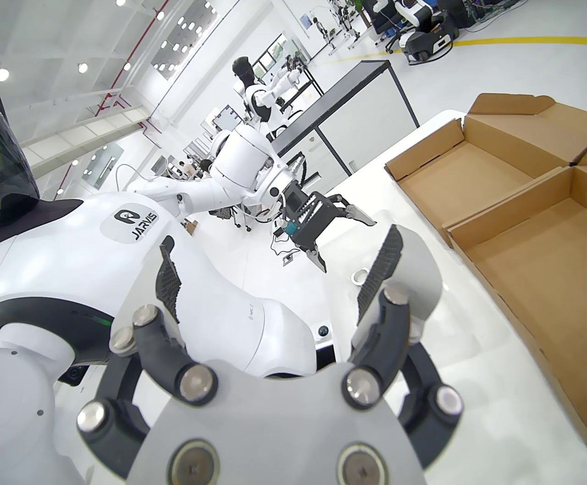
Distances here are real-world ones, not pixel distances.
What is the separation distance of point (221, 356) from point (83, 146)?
5782 mm

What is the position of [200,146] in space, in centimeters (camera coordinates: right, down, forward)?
(-190.9, -205.4, 506.4)

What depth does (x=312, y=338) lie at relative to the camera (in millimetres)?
621

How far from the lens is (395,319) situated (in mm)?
69

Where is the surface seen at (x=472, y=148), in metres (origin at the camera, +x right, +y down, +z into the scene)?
(0.495, -0.226, 0.532)

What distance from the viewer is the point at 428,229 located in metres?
0.486

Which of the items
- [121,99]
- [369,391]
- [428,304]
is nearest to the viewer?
[369,391]

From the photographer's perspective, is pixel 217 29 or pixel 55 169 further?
pixel 217 29

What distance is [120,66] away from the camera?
4787mm

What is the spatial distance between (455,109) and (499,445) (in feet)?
7.921

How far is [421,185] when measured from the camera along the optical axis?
1.899ft

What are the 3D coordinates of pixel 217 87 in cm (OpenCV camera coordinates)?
(-147.7, -338.2, 491.6)

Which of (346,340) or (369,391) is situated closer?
(369,391)

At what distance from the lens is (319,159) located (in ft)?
3.372

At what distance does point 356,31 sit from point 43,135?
20.549 ft

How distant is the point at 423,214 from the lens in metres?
0.511

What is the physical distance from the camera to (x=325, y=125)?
948 mm

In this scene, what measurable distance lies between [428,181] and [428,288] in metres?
0.622

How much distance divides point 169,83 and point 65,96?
2096 millimetres

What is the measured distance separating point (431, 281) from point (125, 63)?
715.9 centimetres

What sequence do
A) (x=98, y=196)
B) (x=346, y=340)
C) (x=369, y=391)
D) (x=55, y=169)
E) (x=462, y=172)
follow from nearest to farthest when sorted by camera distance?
(x=369, y=391) → (x=98, y=196) → (x=346, y=340) → (x=462, y=172) → (x=55, y=169)

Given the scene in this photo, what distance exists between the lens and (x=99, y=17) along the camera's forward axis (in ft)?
11.508

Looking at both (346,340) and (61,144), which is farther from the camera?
(61,144)
